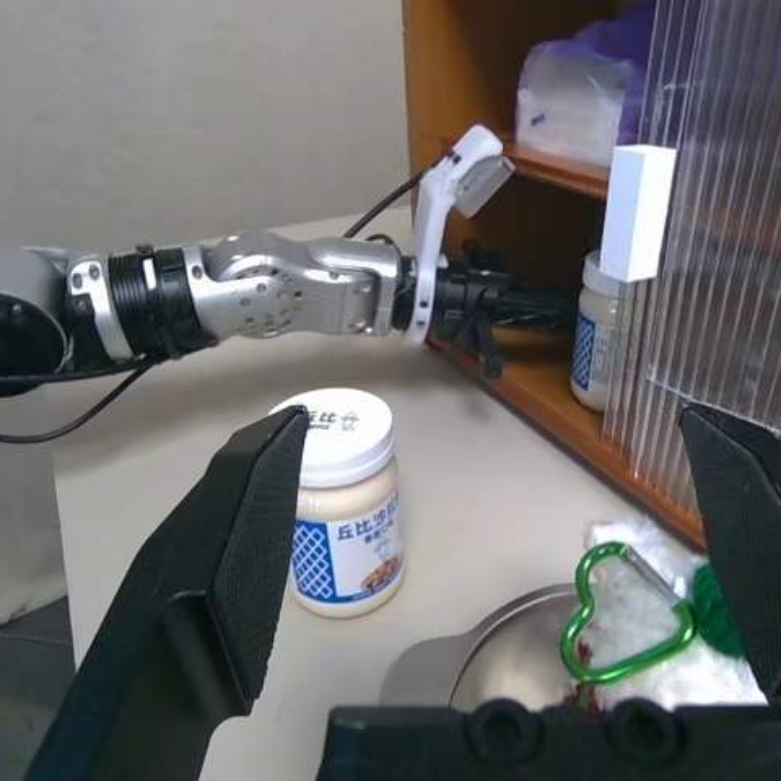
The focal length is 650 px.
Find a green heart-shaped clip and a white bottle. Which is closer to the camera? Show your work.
Green heart-shaped clip: at (654, 654), depth ~ 19.2 cm
White bottle: at (347, 545), depth ~ 27.4 cm
Depths: 19.2 < 27.4
Answer: green heart-shaped clip
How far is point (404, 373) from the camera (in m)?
0.48
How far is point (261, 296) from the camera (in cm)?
35.1
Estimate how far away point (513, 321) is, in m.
0.40
